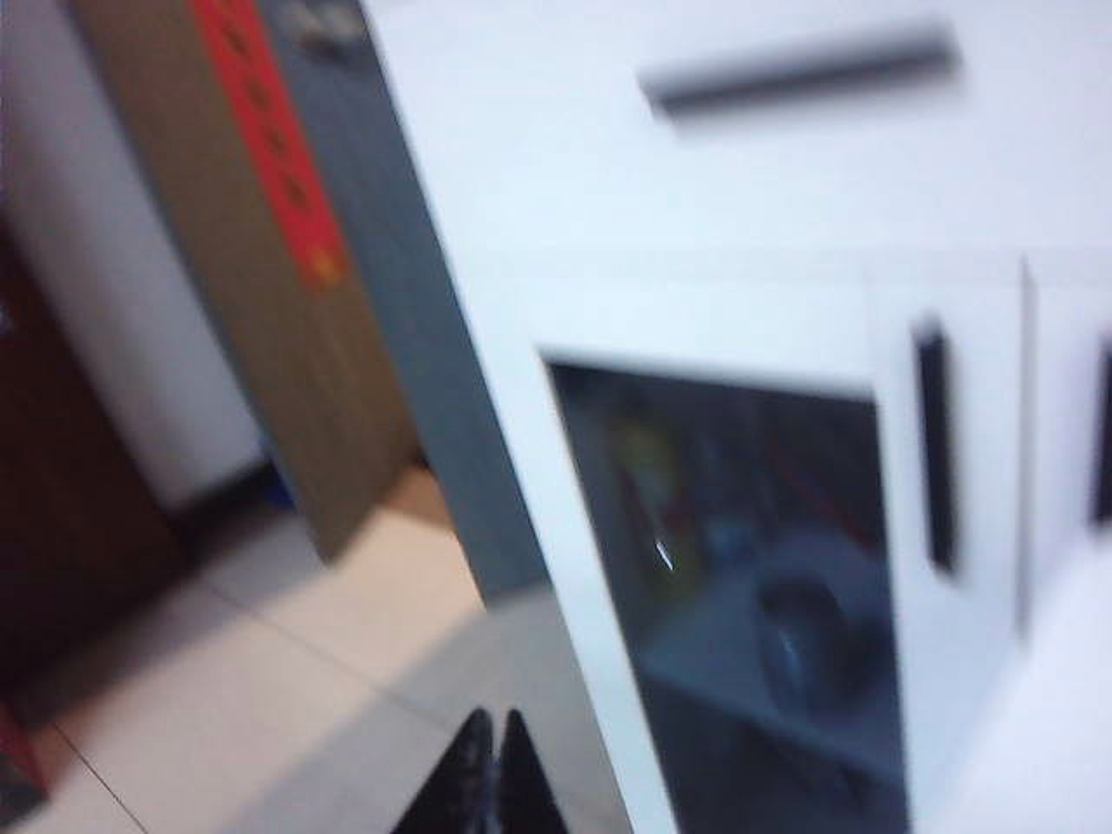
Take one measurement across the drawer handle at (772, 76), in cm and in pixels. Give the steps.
Physical span ~ 15.2 cm
Edge pixels: (647, 97), (954, 48)
Span in pixels = sqrt((954 - 647)**2 + (97 - 48)**2) = 311 px
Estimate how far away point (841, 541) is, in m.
0.489
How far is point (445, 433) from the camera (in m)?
1.476
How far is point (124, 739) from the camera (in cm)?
156.4
